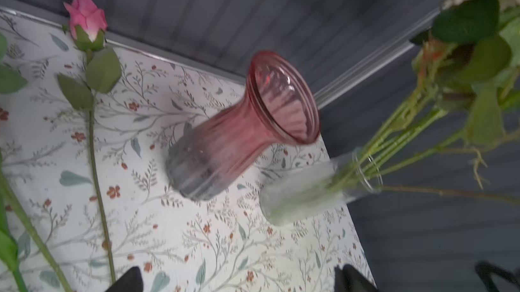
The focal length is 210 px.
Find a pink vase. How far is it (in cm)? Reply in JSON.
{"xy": [249, 118], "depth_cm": 20.9}
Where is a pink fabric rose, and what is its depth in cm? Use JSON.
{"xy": [86, 14], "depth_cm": 29.8}
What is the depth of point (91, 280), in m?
0.23
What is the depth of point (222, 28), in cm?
43.7
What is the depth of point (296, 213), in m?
0.39
